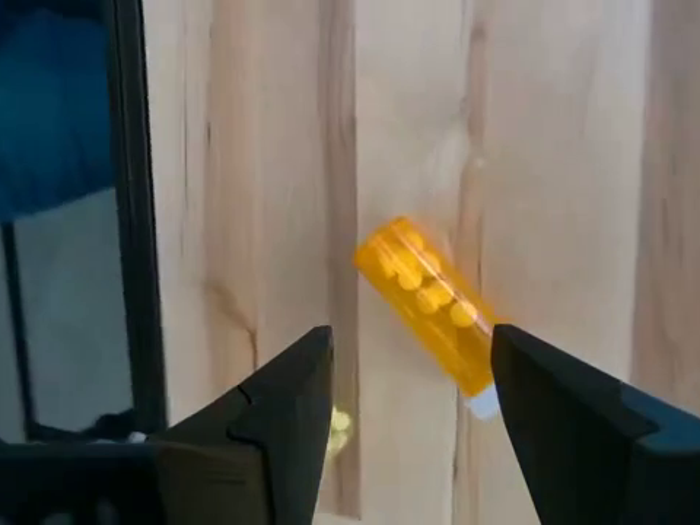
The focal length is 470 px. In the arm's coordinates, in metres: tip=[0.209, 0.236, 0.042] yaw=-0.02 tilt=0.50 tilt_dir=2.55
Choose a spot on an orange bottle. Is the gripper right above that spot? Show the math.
Orange bottle: at (428, 305)
Where the gripper would land: (461, 315)
Error right in the image ~ -0.010 m
Error up in the image ~ 0.002 m
Image right, in the arm's axes = (cos(yaw), sin(yaw)) = (cos(-0.02), sin(-0.02)) = (1.000, -0.020)
Image up, in the arm's axes = (-sin(yaw), cos(yaw)) = (0.020, 1.000)
Move = error right * image right + error up * image up = -0.010 * (1.000, -0.020) + 0.002 * (0.020, 1.000) = (-0.010, 0.002) m
Target = tip + move = (0.209, 0.236) + (-0.010, 0.002) = (0.199, 0.238) m
Distance to move = sqrt((-0.010)**2 + 0.002**2) = 0.010 m
Lined up (within 0.02 m)? 0.010 < 0.02, so yes
